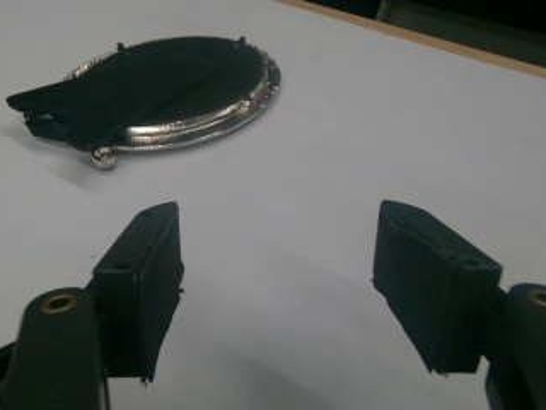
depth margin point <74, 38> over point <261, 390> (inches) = 6
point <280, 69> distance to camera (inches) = 12
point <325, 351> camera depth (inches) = 5
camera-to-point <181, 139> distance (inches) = 8
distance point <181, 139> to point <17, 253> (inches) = 4
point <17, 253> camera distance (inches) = 6
